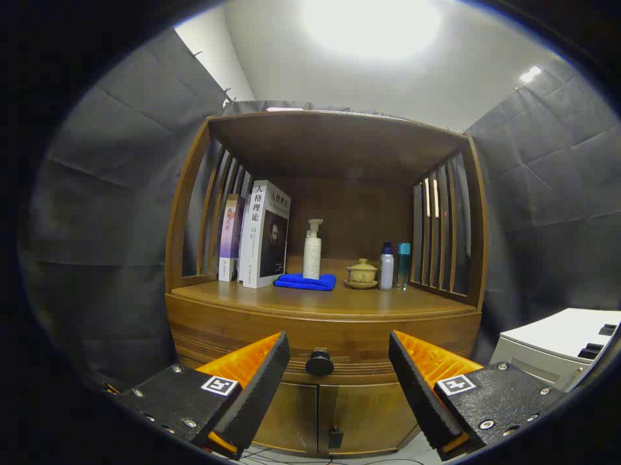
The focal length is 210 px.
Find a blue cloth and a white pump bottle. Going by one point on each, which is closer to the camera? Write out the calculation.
Blue cloth: pixel (290, 280), depth ≈ 48.2 cm
White pump bottle: pixel (310, 242), depth ≈ 54.0 cm
Compare the depths: 48.2 < 54.0
Answer: blue cloth
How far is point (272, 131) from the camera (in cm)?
37.0
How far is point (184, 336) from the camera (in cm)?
25.8
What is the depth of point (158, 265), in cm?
66.7
